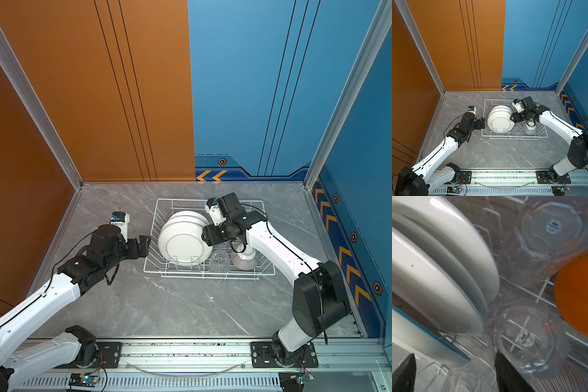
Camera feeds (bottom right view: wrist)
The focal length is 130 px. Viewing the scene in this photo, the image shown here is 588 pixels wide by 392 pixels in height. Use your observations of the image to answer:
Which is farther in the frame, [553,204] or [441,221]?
[553,204]

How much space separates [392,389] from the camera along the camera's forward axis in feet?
0.18

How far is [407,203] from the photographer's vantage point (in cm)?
9.0

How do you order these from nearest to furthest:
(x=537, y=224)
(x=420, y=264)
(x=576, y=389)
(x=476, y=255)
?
1. (x=420, y=264)
2. (x=476, y=255)
3. (x=537, y=224)
4. (x=576, y=389)

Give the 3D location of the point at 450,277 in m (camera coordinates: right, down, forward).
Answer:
(-0.026, -0.010, 0.078)

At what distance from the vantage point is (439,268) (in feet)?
0.24

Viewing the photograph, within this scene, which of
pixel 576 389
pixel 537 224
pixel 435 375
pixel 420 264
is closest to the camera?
pixel 420 264

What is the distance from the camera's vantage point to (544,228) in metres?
0.14

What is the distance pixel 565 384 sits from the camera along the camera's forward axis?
0.568 feet

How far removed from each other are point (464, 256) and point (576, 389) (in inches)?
7.09

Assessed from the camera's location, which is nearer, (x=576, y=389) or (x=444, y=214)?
(x=444, y=214)

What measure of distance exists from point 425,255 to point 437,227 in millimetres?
36

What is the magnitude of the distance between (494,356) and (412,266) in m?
0.13

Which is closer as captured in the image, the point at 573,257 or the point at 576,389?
the point at 573,257

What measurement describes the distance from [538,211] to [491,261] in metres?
0.07

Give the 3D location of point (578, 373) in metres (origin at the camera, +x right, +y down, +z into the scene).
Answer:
(0.099, 0.087, 0.187)

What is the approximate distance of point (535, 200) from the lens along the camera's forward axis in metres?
0.14

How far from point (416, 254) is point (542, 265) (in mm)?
129

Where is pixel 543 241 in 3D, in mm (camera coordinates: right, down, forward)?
(48, -47, 135)

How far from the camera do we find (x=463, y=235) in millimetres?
93

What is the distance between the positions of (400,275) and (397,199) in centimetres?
7.0

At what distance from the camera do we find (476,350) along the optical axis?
9.20 inches

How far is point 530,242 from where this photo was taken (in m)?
0.13
